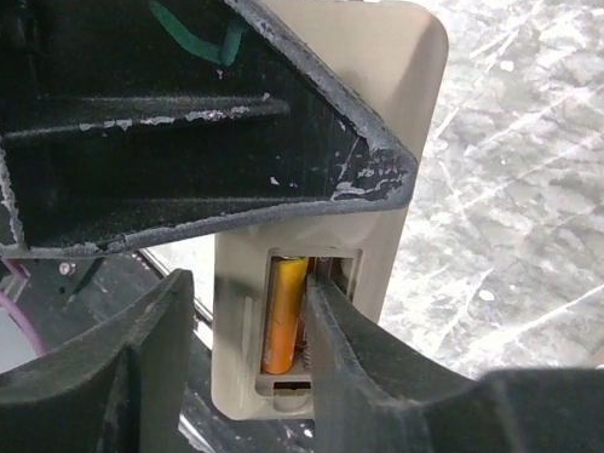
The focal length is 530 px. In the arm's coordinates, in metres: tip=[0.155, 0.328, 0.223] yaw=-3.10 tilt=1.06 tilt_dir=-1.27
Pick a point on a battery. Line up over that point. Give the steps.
Battery: at (287, 267)
Going straight down, the gripper lands at: (245, 279)
Gap right in the image ~ 0.017 m
Gap up in the image ~ 0.003 m
Image right, in the arm's axes = (cos(yaw), sin(yaw)) = (cos(-3.10), sin(-3.10)) = (-0.999, -0.042)
Image up, in the arm's axes = (-sin(yaw), cos(yaw)) = (0.042, -0.999)
Move = gap right * image right + gap up * image up = 0.017 * (-0.999, -0.042) + 0.003 * (0.042, -0.999) = (-0.017, -0.004) m
Target = tip + move = (0.155, 0.328) + (-0.017, -0.004) = (0.138, 0.324) m
Distance to move = sqrt((-0.017)**2 + (-0.004)**2) = 0.017 m
Lined up before the move (within 0.02 m)? 0.017 < 0.02, so yes
